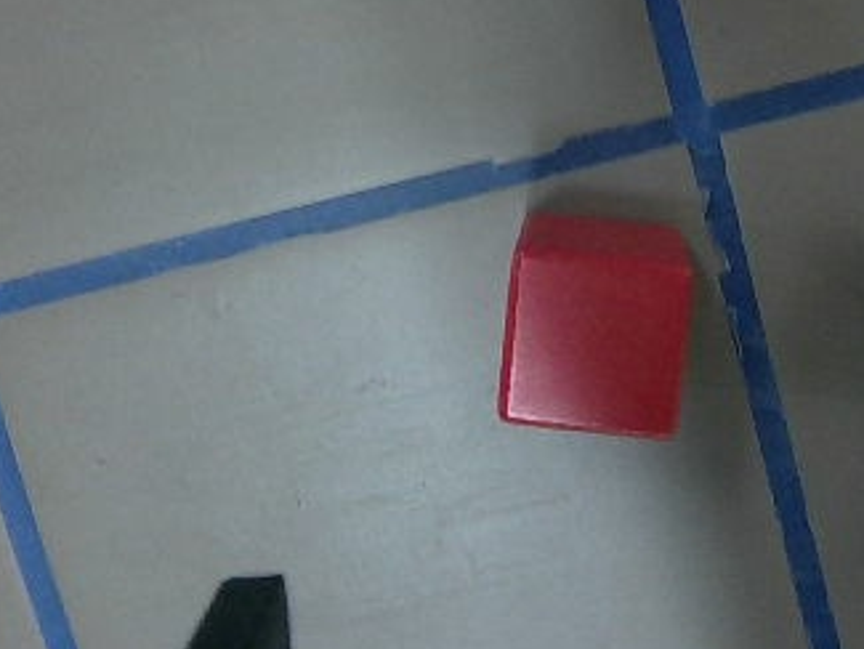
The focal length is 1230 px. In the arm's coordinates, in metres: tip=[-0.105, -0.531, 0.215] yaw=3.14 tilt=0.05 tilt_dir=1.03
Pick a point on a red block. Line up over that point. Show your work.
Red block: pixel (602, 288)
Spot straight below the gripper: (622, 284)
Offset right in the picture ≈ -0.005 m
Offset up in the picture ≈ -0.001 m
Picture right, in the arm's axes = (cos(yaw), sin(yaw)) = (cos(3.14), sin(3.14)) = (-1.000, 0.002)
Picture up, in the arm's axes = (-sin(yaw), cos(yaw)) = (-0.002, -1.000)
Move = offset right × picture right + offset up × picture up = -0.005 × (-1.000, 0.002) + (-0.001) × (-0.002, -1.000) = (0.005, 0.001) m
Target = tip + move = (-0.105, -0.531) + (0.005, 0.001) = (-0.100, -0.530) m
Distance to move = √(0.005² + 0.001²) = 0.005 m
Lined up to begin with (within 0.02 m)? 0.005 < 0.02, so yes
